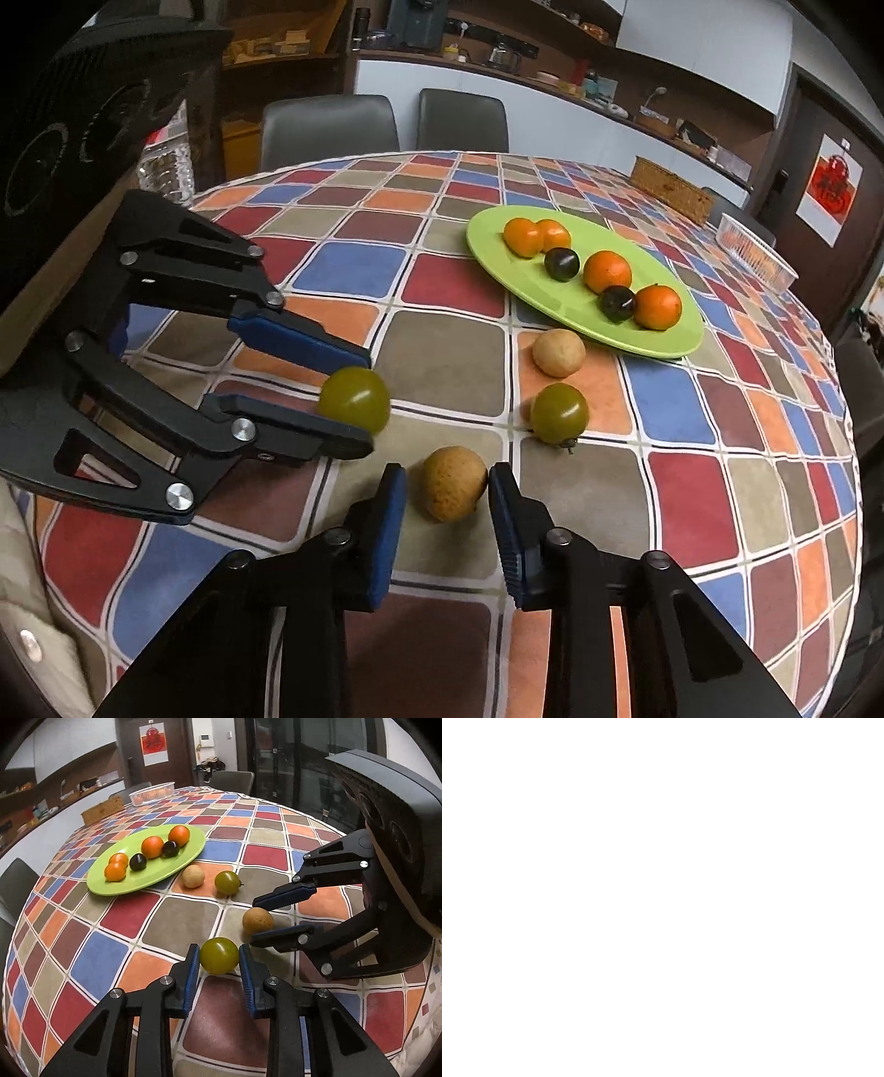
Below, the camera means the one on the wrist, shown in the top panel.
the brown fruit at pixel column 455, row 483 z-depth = 11cm.
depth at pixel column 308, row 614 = 5cm.
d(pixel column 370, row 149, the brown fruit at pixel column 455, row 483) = 93cm.
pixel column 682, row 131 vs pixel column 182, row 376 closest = Pixel column 182, row 376.
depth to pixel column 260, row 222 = 27cm.
